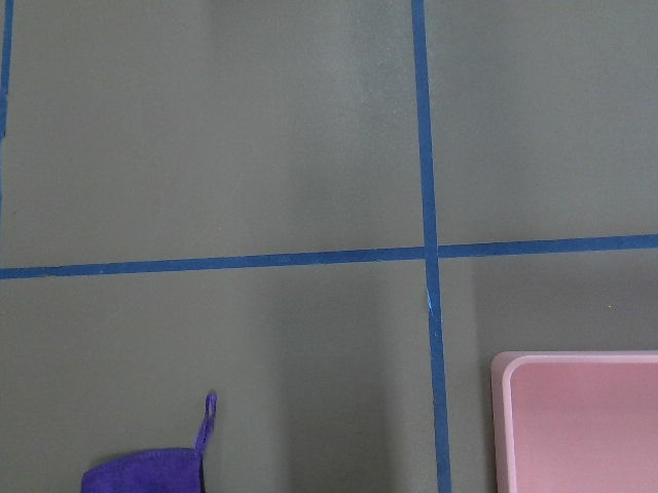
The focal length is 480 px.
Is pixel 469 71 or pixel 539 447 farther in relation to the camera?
pixel 469 71

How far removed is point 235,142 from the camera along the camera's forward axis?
418 mm

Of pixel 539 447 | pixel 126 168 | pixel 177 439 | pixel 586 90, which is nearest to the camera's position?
pixel 539 447

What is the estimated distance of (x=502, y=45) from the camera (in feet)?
1.273

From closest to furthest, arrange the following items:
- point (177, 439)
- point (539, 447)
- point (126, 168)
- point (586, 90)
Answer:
point (539, 447) < point (586, 90) < point (177, 439) < point (126, 168)

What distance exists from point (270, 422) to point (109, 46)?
376 millimetres

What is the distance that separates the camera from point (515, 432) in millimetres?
349

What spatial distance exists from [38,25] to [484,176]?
451 mm

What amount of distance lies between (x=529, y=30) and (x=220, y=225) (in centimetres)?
30.3

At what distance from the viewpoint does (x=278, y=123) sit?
0.413 meters

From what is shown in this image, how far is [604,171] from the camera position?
36.5cm

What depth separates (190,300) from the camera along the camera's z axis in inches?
16.13

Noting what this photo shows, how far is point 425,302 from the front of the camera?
376mm

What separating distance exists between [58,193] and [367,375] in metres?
0.328

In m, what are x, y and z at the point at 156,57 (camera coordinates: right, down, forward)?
(-0.161, -0.175, 0.440)

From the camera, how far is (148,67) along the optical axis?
441 mm

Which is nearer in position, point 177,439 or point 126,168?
point 177,439

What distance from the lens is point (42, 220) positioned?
17.42 inches

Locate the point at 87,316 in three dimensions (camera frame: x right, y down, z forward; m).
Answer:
(-0.216, 0.064, 0.424)

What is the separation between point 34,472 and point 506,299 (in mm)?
431

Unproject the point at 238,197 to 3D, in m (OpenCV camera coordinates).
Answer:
(-0.080, -0.041, 0.412)

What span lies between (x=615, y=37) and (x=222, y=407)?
434mm

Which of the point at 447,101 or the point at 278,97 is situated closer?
the point at 447,101
